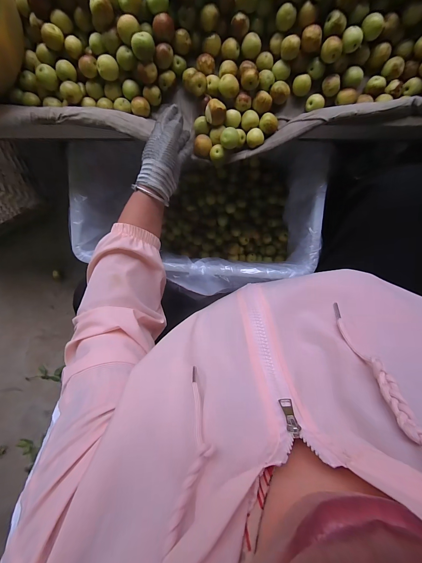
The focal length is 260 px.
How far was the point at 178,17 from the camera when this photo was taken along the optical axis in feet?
1.402

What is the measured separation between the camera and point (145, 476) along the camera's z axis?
0.580 ft

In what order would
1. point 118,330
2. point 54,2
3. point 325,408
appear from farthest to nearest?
point 54,2 → point 118,330 → point 325,408

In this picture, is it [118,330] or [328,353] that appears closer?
[328,353]

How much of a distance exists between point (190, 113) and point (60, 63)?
0.771 feet

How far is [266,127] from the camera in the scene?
0.467 meters

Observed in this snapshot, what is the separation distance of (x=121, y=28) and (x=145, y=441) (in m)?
0.581

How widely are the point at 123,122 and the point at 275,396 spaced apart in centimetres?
48.9

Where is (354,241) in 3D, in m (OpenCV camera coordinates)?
(0.254, -0.071, 0.452)

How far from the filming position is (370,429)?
17.6 centimetres

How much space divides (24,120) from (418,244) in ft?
2.266

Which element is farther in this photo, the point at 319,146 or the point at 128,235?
the point at 319,146

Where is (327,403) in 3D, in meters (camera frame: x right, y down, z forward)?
(0.091, 0.095, 0.200)

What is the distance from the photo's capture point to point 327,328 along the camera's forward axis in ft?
0.797

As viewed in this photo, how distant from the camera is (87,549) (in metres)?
0.152

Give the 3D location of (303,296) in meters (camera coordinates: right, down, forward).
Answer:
(0.100, 0.016, 0.274)

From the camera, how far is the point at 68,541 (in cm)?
15.1

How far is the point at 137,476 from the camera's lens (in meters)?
0.176

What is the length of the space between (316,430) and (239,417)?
0.055 meters

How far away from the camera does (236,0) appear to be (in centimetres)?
41.6

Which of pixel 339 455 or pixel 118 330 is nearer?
pixel 339 455

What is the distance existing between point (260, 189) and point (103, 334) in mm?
643

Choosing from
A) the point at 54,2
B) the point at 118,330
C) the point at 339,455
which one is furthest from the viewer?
the point at 54,2
